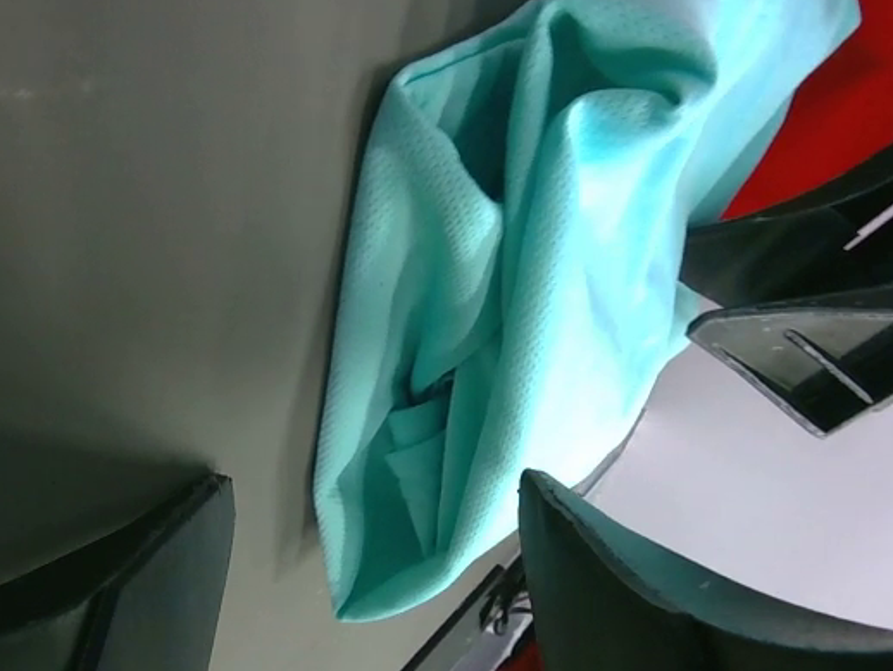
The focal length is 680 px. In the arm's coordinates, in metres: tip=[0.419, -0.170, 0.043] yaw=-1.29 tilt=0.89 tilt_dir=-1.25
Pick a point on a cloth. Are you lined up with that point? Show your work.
Cloth: pixel (543, 157)
Going straight down, the gripper lands at: (284, 427)
Gap right in the picture: about 0.046 m
Gap up in the picture: about 0.059 m
Picture right, in the arm's axes = (cos(yaw), sin(yaw)) = (cos(-1.29), sin(-1.29)) = (0.277, -0.961)
Picture up, in the arm's axes = (-sin(yaw), cos(yaw)) = (0.961, 0.277)
Move = gap right * picture right + gap up * picture up = 0.046 * (0.277, -0.961) + 0.059 * (0.961, 0.277) = (0.069, -0.028) m
New position = tip + move = (0.419, -0.170) + (0.069, -0.028) = (0.488, -0.198) m
Length of the move = sqrt(0.069^2 + (-0.028)^2) = 0.074 m
Lined up (within 0.02 m)? 0.074 >= 0.02, so no
